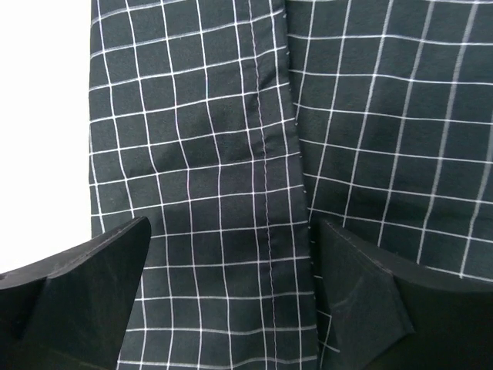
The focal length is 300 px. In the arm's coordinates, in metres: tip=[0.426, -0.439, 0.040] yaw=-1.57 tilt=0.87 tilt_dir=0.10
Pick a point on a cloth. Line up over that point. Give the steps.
Cloth: at (200, 116)
Spot straight below the gripper: (232, 224)
Offset right in the picture ~ -0.015 m
Offset up in the picture ~ 0.053 m
Picture right, in the arm's axes = (cos(yaw), sin(yaw)) = (cos(-1.57), sin(-1.57)) = (0.001, -1.000)
Picture up, in the arm's axes = (-sin(yaw), cos(yaw)) = (1.000, 0.001)
Move = offset right * picture right + offset up * picture up = -0.015 * (0.001, -1.000) + 0.053 * (1.000, 0.001) = (0.053, 0.015) m
New position = tip + move = (0.426, -0.439) + (0.053, 0.015) = (0.479, -0.424) m
Length of the move = sqrt(0.053**2 + 0.015**2) = 0.055 m
Lined up before the move (within 0.02 m)? 0.055 >= 0.02, so no
